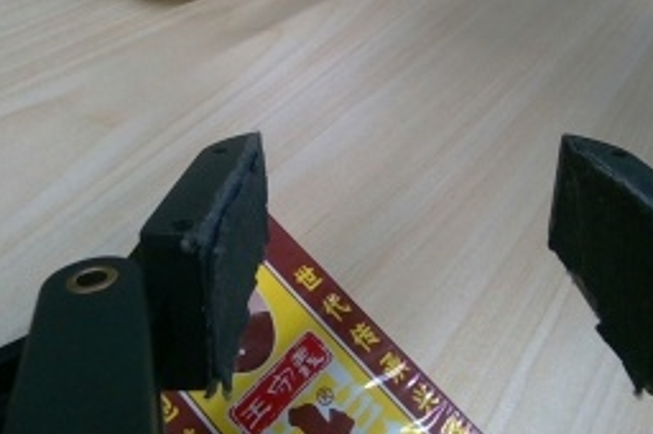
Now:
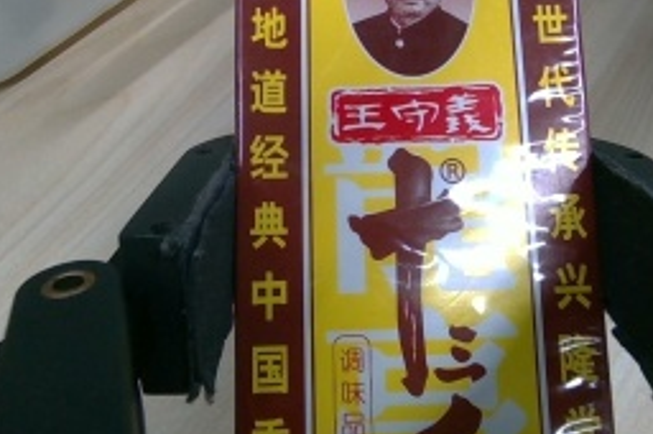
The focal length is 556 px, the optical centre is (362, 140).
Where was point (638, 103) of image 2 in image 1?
[649, 108]
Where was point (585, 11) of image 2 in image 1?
[609, 41]
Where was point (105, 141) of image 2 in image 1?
[267, 59]
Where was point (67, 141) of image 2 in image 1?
[236, 53]
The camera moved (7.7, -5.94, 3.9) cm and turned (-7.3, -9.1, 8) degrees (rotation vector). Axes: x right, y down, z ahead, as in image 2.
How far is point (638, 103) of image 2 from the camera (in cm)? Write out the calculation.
Same point in image 1: (649, 108)
Lens distortion: small
With the camera's turn undone = (649, 108) rotated by (7.3, 9.1, -8) degrees = (766, -23)
Parallax in x = 766 − 638 = 128 px
Pixels from centre = 766 − 362 = 404 px
Depth = (focal length × move right − pixels from centre × move ahead) / parallax = (556 × 7.7 − 404 × 3.9) / 128 = (4281.2 − 1575.6) / 128 = 2705.6 / 128 = 21.1 cm
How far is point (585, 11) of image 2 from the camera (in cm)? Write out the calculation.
Same point in image 1: (609, 41)
Lens distortion: small
With the camera's turn undone = (609, 41) rotated by (7.3, 9.1, -8) degrees = (711, -92)
Parallax in x = 711 − 585 = 126 px
Pixels from centre = 711 − 362 = 349 px
Depth = (focal length × move right − pixels from centre × move ahead) / parallax = (556 × 7.7 − 349 × 3.9) / 126 = (4281.2 − 1361.1) / 126 = 2920.1 / 126 = 23.2 cm
